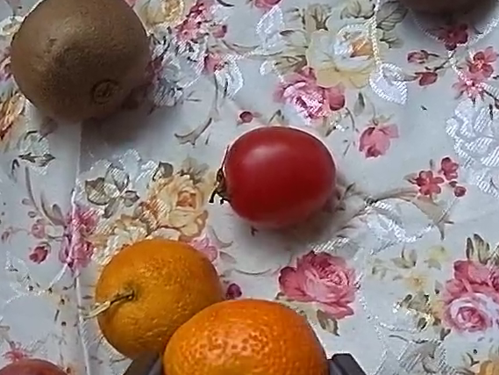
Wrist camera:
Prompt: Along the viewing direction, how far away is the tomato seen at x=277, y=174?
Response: From the viewpoint of this photo, the tomato seen at x=277, y=174 is 20.9 centimeters away.

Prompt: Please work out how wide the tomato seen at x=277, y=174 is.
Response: To fit around the tomato seen at x=277, y=174, the fingers should spread 3.7 centimeters.

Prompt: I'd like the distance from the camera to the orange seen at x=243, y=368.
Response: Measured from the camera, the orange seen at x=243, y=368 is 12.3 centimeters away.

